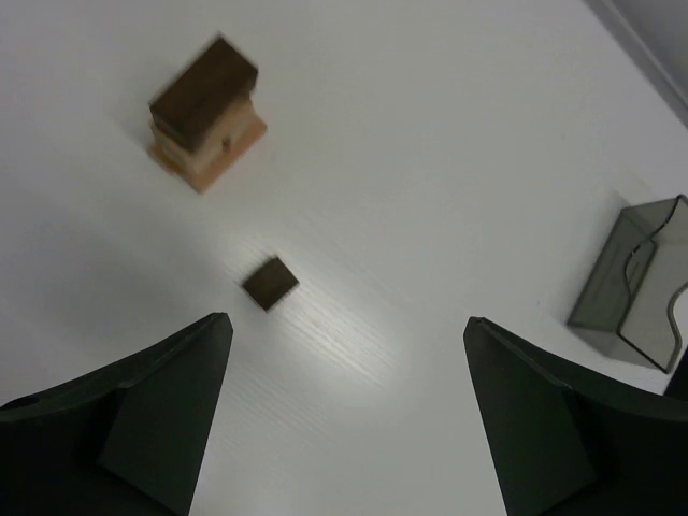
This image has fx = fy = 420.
Distance of point [640, 355] from the lens in inches?
15.9 in.

So which is further, point [639, 97] or point [476, 168]?
Point [639, 97].

Please tell me whether point [154, 381] or point [290, 215] is farther from the camera.
Point [290, 215].

Give an estimate of the distance between point [328, 438] and point [640, 355]. Report lengths in inches.
12.1 in.

What's the camera's distance to point [438, 464] in inches?
15.2 in.

Give me the depth of point [328, 438]. Report lengths in inches.
14.0 in.

